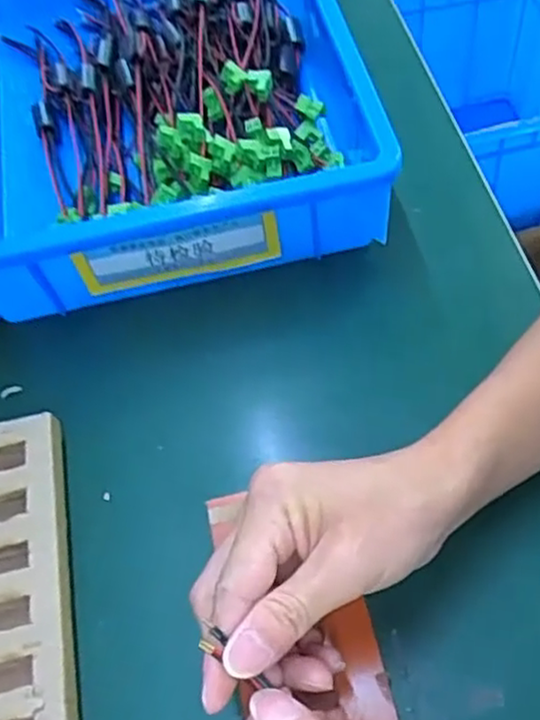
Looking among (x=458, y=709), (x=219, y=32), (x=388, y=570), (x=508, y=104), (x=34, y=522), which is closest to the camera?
(x=388, y=570)

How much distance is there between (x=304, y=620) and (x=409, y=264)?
11.88 inches

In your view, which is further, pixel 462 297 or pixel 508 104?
pixel 508 104

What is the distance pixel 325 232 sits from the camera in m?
0.480

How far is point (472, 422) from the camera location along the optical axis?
33.2cm

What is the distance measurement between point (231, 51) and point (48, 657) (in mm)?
468

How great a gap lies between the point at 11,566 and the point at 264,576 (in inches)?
6.54

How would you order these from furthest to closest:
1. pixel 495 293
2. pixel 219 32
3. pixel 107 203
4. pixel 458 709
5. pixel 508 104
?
pixel 508 104 > pixel 219 32 > pixel 107 203 > pixel 495 293 > pixel 458 709

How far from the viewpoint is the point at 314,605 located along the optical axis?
10.81 inches

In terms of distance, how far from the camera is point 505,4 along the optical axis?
1210 mm

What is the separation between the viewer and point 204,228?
1.510ft

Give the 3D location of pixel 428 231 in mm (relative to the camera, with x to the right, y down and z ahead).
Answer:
(116, -90, 515)

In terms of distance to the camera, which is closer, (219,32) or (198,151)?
(198,151)

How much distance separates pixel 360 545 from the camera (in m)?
0.279

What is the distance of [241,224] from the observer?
0.466m

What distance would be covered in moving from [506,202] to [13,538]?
0.934m

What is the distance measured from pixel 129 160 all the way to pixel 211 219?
0.154 metres

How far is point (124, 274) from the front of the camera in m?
0.484

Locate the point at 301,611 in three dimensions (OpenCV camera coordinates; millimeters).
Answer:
(13, 103, 273)

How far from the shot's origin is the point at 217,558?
310 mm

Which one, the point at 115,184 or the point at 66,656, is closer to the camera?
the point at 66,656

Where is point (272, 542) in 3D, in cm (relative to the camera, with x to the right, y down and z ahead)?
(0.1, 7.7, 28.5)

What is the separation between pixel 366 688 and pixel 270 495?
0.390ft
